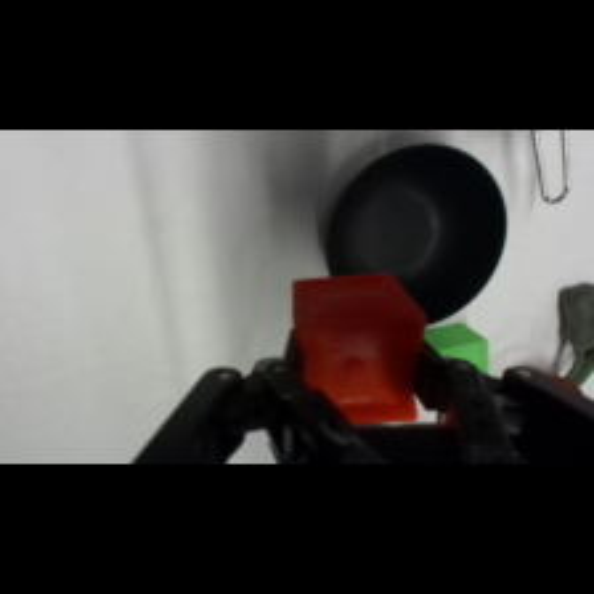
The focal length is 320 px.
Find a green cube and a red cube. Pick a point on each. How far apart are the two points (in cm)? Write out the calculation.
Green cube: pixel (457, 346), depth ≈ 35.9 cm
Red cube: pixel (356, 351), depth ≈ 13.0 cm
Gap in the image plane ≈ 15.7 cm
Depth gap = 35.9 - 13.0 = 22.9 cm
Distance = √(gap in the image plane² + depth gap²) = √(15.7² + 22.9²) = 27.8 cm
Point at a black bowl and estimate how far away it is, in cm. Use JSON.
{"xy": [417, 226], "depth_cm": 35.8}
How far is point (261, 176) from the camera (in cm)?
33.5
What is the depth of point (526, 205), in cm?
36.3
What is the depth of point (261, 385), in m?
0.113
